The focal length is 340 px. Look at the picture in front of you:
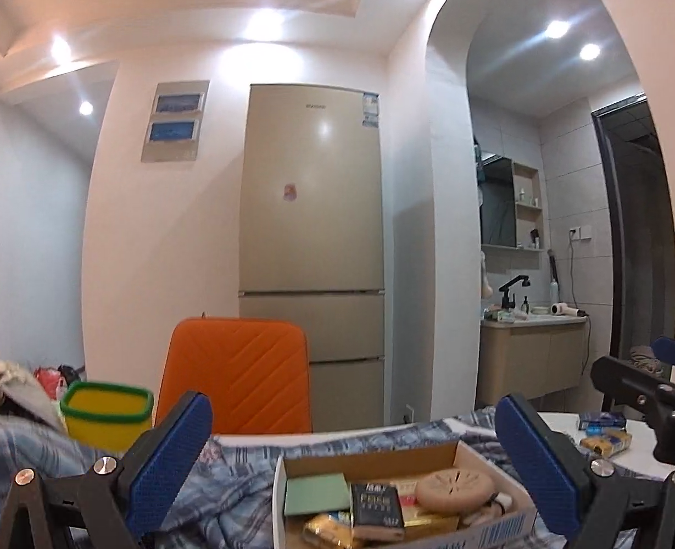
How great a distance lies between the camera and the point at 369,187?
1226mm

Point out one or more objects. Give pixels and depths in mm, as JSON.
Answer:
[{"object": "blue plaid cloth", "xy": [221, 534], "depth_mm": 225}, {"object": "round beige disc", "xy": [455, 487], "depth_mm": 272}, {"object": "shallow cardboard box", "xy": [397, 545], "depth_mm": 195}, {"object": "black packet", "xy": [376, 504], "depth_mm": 256}]

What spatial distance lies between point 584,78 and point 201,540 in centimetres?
259.0

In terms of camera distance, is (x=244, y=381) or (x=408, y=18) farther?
(x=408, y=18)

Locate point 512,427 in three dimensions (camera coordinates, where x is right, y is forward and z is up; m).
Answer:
(0.055, 0.089, -0.048)

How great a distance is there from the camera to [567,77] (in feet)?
4.963

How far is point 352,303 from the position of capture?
46.78 inches

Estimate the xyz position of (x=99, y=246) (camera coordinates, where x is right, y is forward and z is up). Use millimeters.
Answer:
(-1231, 1430, 165)

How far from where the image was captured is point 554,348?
4.833ft

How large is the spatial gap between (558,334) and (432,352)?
770 mm

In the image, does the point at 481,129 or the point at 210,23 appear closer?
the point at 210,23

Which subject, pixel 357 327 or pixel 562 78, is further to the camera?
pixel 562 78

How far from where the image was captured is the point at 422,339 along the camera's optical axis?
1.444 m

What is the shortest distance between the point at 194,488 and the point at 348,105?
1.313 meters

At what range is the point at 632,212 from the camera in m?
1.584

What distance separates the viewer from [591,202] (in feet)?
5.475

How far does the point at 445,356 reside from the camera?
1.342 metres

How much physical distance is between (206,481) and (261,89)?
4.161ft
